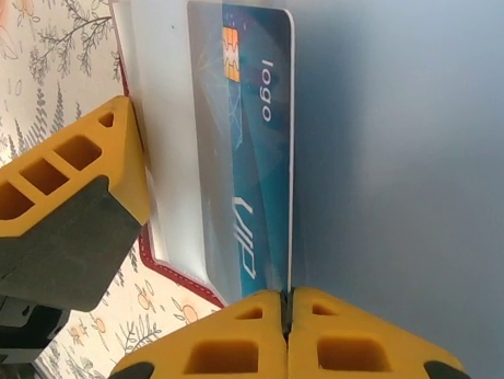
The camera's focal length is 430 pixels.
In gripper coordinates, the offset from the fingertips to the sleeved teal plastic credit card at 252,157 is 0.3 inches left, 1.1 inches up and 0.7 inches forward.
